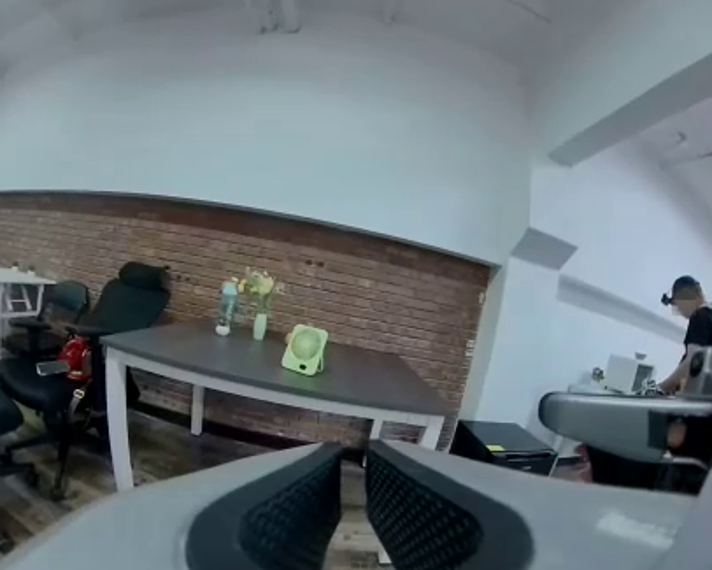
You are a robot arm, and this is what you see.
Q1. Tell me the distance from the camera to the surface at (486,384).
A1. Somewhere near 1.42 m.

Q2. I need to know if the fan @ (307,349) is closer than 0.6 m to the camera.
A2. no

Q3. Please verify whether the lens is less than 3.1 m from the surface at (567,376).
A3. yes

